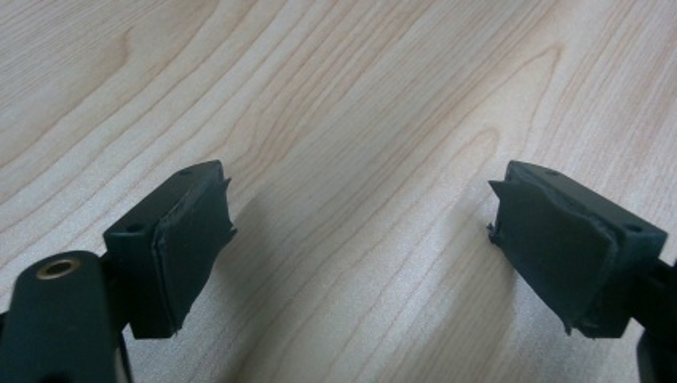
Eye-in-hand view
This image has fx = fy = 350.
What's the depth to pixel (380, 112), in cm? 12.3 cm.
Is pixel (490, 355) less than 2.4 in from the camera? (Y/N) N.
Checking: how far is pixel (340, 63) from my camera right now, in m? 0.131 m.
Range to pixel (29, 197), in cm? 10.9 cm.
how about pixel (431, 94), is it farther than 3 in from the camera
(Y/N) Y.
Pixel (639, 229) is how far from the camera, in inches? 2.5 in.
